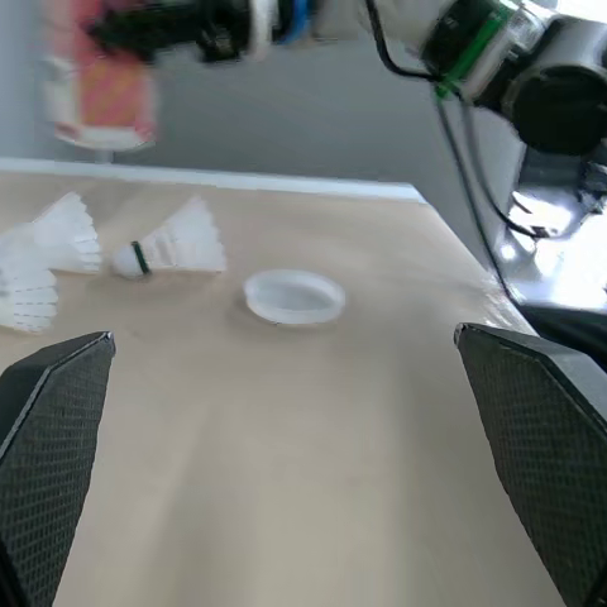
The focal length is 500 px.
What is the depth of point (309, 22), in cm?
34.4
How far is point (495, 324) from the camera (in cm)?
33.2
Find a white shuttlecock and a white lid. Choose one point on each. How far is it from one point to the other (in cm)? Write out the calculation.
White shuttlecock: pixel (185, 245), depth: about 36.6 cm
White lid: pixel (283, 296), depth: about 34.6 cm
Gap in the image plane: about 8.1 cm
Depth gap = 36.6 - 34.6 = 2.0 cm
Distance = sqrt(gap in the image plane^2 + depth gap^2) = sqrt(8.1^2 + 2.0^2) = 8.3 cm
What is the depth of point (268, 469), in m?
0.202
